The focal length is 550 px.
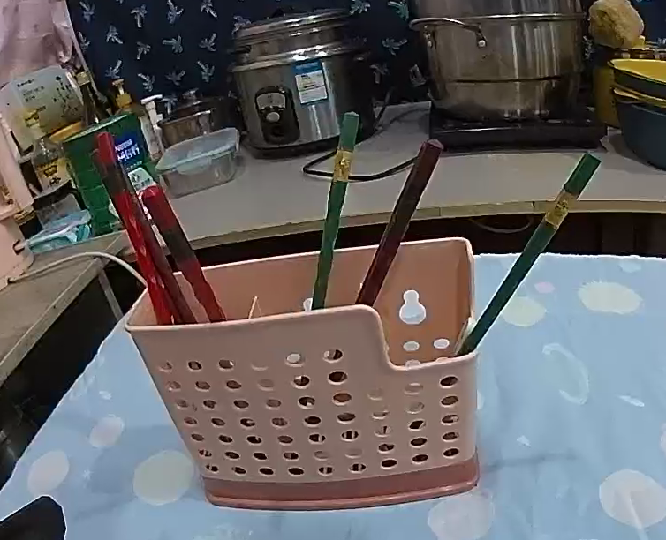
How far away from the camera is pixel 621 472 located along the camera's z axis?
0.969 feet

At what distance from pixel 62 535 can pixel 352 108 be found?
0.924 metres

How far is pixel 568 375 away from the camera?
38.6cm

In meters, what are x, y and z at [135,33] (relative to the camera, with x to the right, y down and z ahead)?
(-0.477, -0.606, 1.204)

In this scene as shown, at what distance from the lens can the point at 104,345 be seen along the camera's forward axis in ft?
1.869

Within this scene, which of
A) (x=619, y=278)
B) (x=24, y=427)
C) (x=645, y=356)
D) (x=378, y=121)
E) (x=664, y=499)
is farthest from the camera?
(x=378, y=121)

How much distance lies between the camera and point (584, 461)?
0.311m

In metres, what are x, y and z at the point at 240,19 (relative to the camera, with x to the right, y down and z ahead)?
(-0.211, -0.584, 1.155)

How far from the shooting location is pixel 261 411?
291mm

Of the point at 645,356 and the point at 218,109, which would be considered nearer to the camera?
the point at 645,356

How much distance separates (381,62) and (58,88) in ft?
2.487

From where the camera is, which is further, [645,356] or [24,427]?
[24,427]

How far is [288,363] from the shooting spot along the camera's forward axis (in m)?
0.272

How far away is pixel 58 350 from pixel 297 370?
0.625 meters

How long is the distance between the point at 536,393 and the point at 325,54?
2.392ft

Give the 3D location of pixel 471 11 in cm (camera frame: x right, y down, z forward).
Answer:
(19.2, -39.9, 73.9)

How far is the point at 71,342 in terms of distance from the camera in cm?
77.2

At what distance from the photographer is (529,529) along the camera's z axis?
274 millimetres

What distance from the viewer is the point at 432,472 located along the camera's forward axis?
309 millimetres

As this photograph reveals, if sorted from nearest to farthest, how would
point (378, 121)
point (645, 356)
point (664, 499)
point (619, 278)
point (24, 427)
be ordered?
point (664, 499)
point (645, 356)
point (619, 278)
point (24, 427)
point (378, 121)

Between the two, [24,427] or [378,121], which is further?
[378,121]

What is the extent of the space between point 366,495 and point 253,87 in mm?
798
